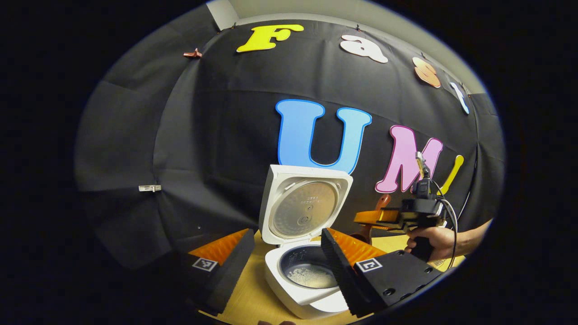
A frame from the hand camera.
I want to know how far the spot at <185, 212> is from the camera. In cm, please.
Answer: 51.7 cm from the camera.
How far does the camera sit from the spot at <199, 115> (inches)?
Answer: Estimated at 19.5 in.
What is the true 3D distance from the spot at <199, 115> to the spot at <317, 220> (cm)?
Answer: Around 63.6 cm.
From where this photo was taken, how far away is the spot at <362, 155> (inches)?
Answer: Roughly 18.6 in from the viewpoint.
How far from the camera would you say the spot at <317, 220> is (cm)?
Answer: 39.0 cm.
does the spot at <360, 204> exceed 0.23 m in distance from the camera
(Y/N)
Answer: Y.
